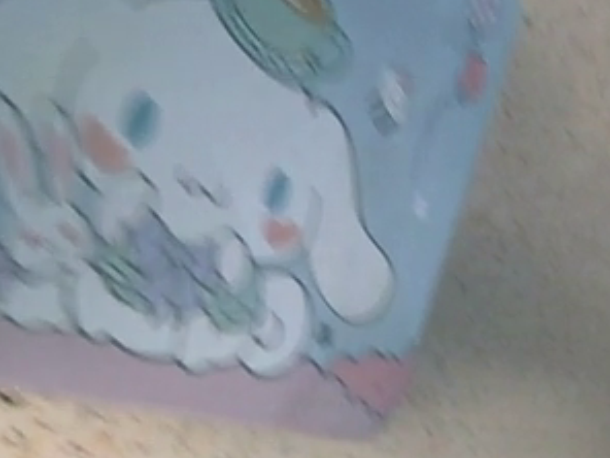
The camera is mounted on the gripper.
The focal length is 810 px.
Operator: Distance from camera: which is greater, point (374, 312) or point (590, 126)?
Robot: I think point (590, 126).
Operator: Distance from camera: which is greater, point (1, 409) or point (580, 444)?
Robot: I think point (580, 444).
Operator: Distance from camera: which is greater, point (291, 293) or point (602, 46)?
Robot: I think point (602, 46).
Operator: How distant is point (590, 126) from point (1, 409), in mm?
Robot: About 355 mm, straight-line.
Operator: Determine whether point (223, 58) is located at a distance greater than 260 mm from the camera. (Y/N)
Robot: N
